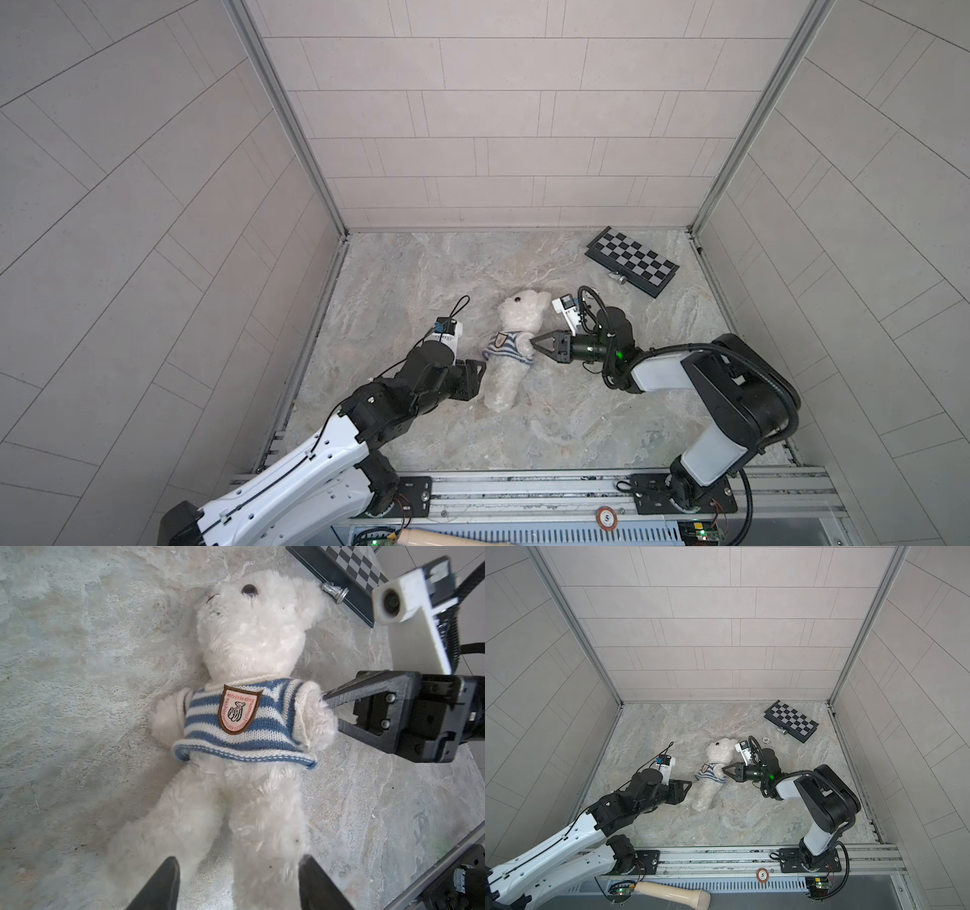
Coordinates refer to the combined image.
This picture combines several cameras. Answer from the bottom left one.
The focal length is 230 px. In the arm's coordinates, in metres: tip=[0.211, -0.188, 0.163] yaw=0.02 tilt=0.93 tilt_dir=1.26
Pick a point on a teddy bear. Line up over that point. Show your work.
Teddy bear: at (252, 633)
Going straight down, the gripper lands at: (181, 854)
Offset right in the image ≈ 0.039 m
Offset up in the image ≈ 0.178 m
Image right, in the arm's axes = (cos(yaw), sin(yaw)) = (cos(0.02), sin(0.02)) = (1.000, 0.020)
Image up, in the arm's axes = (-sin(yaw), cos(yaw)) = (-0.020, 1.000)
Move = offset right × image right + offset up × image up = 0.039 × (1.000, 0.020) + 0.178 × (-0.020, 1.000) = (0.035, 0.179) m
Goal = tip + move = (0.211, -0.188) + (0.035, 0.179) = (0.246, -0.009) m
Distance to move = √(0.035² + 0.179²) = 0.182 m
Already lined up (within 0.02 m)? 0.182 ≥ 0.02, so no
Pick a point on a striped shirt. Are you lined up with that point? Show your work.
Striped shirt: at (277, 733)
Going straight down, the gripper lands at: (181, 854)
Offset right in the image ≈ 0.053 m
Offset up in the image ≈ 0.081 m
Image right, in the arm's axes = (cos(yaw), sin(yaw)) = (cos(0.02), sin(0.02)) = (1.000, 0.020)
Image up, in the arm's axes = (-sin(yaw), cos(yaw)) = (-0.020, 1.000)
Move = offset right × image right + offset up × image up = 0.053 × (1.000, 0.020) + 0.081 × (-0.020, 1.000) = (0.051, 0.082) m
Goal = tip + move = (0.211, -0.188) + (0.051, 0.082) = (0.262, -0.106) m
Distance to move = √(0.051² + 0.082²) = 0.097 m
Lined up (within 0.02 m)? 0.097 ≥ 0.02, so no
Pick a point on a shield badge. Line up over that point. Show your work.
Shield badge: at (238, 708)
Going straight down, the gripper lands at: (181, 854)
Offset right in the image ≈ 0.026 m
Offset up in the image ≈ 0.102 m
Image right, in the arm's axes = (cos(yaw), sin(yaw)) = (cos(0.02), sin(0.02)) = (1.000, 0.020)
Image up, in the arm's axes = (-sin(yaw), cos(yaw)) = (-0.020, 1.000)
Move = offset right × image right + offset up × image up = 0.026 × (1.000, 0.020) + 0.102 × (-0.020, 1.000) = (0.024, 0.103) m
Goal = tip + move = (0.211, -0.188) + (0.024, 0.103) = (0.235, -0.085) m
Distance to move = √(0.024² + 0.103²) = 0.106 m
Already lined up (within 0.02 m)? 0.106 ≥ 0.02, so no
